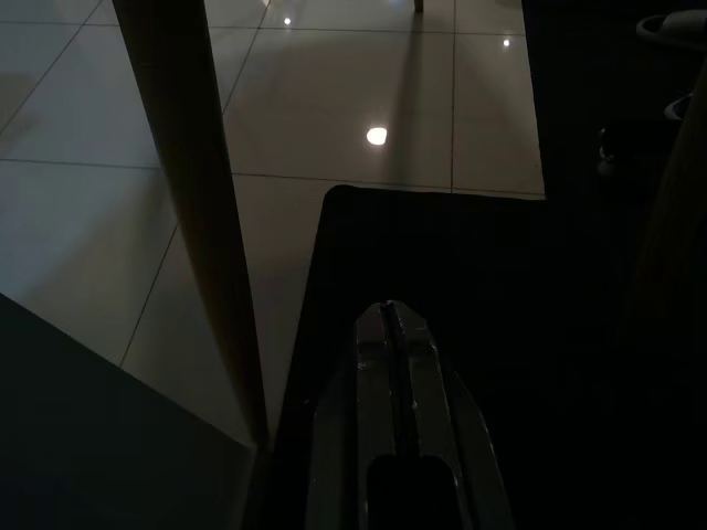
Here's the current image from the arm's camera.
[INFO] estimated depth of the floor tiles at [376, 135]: 109 centimeters
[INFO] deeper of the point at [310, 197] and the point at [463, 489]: the point at [310, 197]
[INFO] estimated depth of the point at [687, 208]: 52 centimeters
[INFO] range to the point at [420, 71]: 123 centimeters
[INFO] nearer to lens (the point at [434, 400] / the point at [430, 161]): the point at [434, 400]
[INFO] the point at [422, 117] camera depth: 112 centimeters
